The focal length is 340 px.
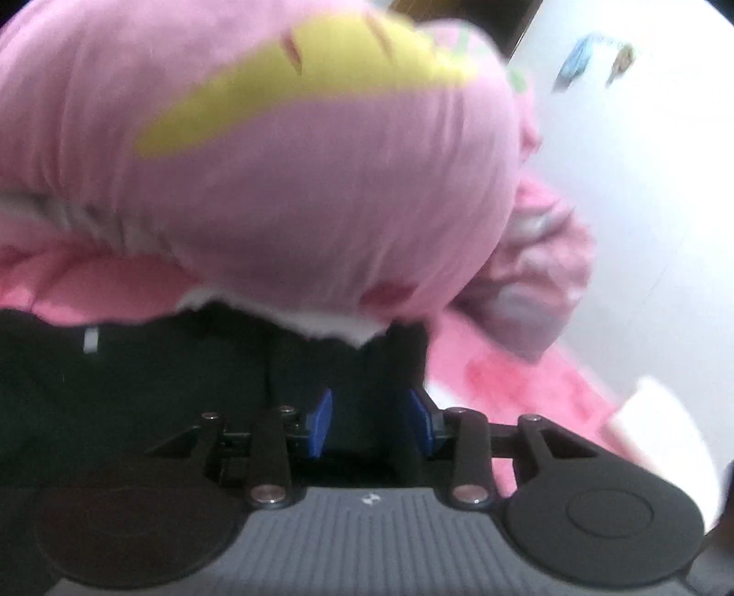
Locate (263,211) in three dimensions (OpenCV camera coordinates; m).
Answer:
(-0.057, -0.059, 0.176)

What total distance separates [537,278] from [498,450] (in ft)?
1.118

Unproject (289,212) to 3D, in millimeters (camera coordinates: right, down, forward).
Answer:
(-43, -59, 181)

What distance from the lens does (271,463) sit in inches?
2.89

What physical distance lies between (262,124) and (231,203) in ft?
0.156

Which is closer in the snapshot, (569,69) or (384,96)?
(384,96)

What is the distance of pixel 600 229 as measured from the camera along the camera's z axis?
1.041m

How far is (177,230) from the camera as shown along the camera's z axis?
0.585 feet

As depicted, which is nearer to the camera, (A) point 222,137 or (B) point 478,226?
(A) point 222,137

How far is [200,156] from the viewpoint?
0.142 metres

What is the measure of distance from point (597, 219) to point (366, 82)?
4.171 feet

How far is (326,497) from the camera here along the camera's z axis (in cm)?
6.2

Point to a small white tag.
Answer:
(91,341)

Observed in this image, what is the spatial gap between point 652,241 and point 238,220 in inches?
51.55

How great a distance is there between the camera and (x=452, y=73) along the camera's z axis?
169 millimetres

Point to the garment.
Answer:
[183,389]

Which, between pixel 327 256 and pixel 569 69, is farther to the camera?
pixel 569 69

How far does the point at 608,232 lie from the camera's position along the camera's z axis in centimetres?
101.9

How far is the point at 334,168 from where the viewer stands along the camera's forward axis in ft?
0.550
